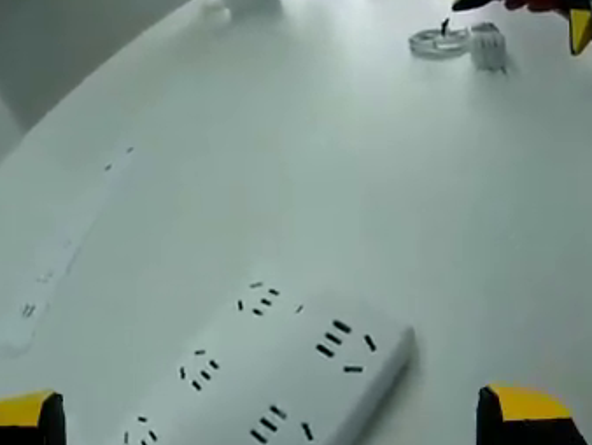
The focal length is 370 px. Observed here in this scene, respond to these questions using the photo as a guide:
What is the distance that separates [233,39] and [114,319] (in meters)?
0.58

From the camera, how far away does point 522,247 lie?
182 millimetres

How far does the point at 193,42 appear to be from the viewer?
0.72 metres

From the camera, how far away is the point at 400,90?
328 mm

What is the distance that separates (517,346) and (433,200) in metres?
0.11

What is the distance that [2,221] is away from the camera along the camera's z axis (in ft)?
1.41

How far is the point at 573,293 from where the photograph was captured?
0.15m

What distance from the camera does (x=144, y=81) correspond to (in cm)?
62.6

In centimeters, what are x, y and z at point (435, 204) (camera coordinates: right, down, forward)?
(8.8, -1.2, 22.3)

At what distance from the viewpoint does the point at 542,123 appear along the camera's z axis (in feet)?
0.80

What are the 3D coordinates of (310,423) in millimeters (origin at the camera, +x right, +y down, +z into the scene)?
(7, 78, 130)

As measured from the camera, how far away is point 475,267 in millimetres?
185

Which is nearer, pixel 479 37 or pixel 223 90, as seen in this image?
pixel 479 37

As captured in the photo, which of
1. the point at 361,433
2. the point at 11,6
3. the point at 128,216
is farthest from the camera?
the point at 11,6

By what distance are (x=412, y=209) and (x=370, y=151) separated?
71 mm

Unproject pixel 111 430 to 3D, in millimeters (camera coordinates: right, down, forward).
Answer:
(-105, 122, 172)

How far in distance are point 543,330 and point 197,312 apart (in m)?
0.20

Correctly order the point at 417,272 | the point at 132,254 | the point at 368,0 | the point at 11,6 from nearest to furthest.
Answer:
1. the point at 417,272
2. the point at 132,254
3. the point at 368,0
4. the point at 11,6

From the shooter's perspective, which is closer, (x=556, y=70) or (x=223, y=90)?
(x=556, y=70)

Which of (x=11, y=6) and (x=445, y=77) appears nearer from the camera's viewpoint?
(x=445, y=77)

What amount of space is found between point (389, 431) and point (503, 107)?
265 mm

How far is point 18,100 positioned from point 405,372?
355.1cm

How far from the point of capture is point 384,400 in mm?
152
